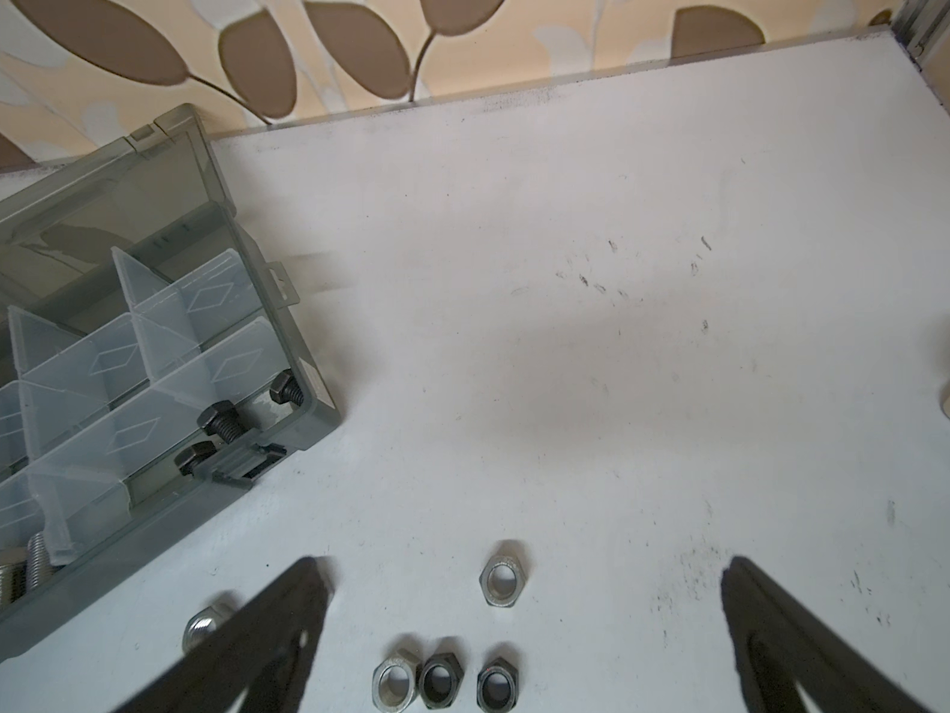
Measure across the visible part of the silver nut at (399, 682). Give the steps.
True span ≈ 2.4 cm
Edge pixels: (372, 681), (416, 684)
Apparent span = √((416 − 372)² + (684 − 681)²) = 44 px
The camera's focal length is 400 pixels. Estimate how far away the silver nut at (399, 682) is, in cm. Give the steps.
Depth = focal length × true span / apparent span = 400 × 2.4 / 44 = 21.8 cm
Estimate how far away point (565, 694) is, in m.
0.216
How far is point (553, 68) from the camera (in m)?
0.427
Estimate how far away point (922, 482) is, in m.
0.239
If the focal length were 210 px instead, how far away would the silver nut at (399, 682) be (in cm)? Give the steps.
Depth = focal length × true span / apparent span = 210 × 2.4 / 44 = 11.5 cm
